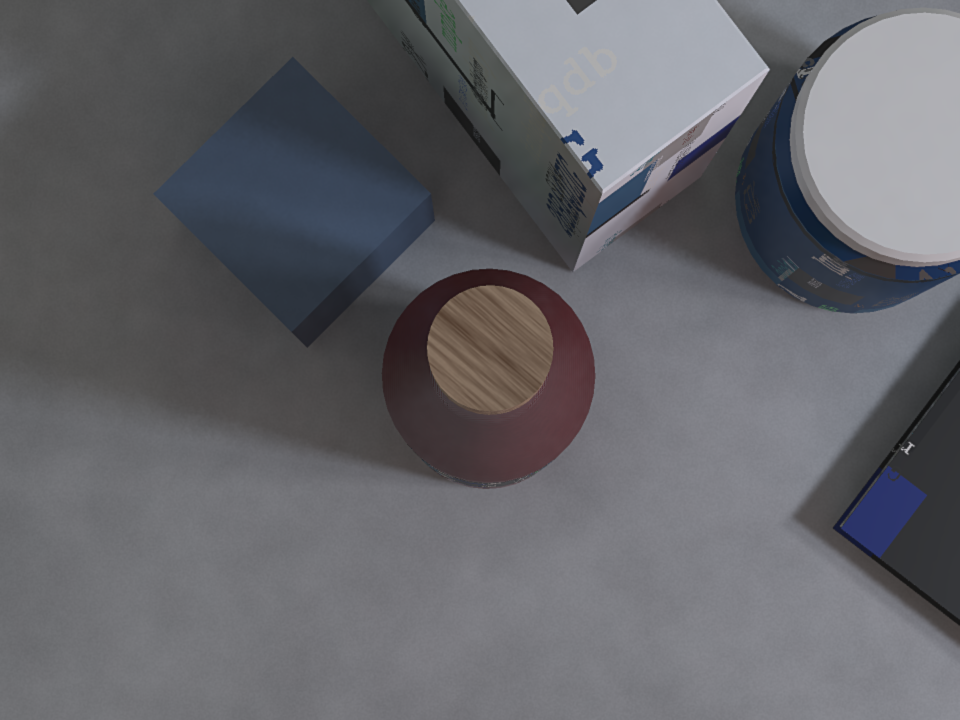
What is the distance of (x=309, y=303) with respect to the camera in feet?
2.233

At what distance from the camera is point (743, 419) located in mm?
741

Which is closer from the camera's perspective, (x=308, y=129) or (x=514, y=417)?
(x=514, y=417)

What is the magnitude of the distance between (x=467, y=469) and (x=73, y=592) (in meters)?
0.202

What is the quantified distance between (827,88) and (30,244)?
287 millimetres

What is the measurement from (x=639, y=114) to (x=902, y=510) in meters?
0.216

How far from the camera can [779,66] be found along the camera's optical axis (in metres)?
0.750

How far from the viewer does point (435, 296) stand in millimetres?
592

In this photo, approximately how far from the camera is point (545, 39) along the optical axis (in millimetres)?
568

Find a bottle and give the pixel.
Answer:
[488, 377]

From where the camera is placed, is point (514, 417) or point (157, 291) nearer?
point (514, 417)

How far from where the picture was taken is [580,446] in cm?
74.0

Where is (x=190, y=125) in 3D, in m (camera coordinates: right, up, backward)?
(-0.101, 0.082, -0.748)

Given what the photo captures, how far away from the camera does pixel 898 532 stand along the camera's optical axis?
72.0 centimetres

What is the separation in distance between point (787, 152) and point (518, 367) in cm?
16.3

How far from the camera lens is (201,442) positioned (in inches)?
29.13

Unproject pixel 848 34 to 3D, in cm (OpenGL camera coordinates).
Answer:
(10.7, 9.4, -62.2)

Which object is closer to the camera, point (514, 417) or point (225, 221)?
point (514, 417)
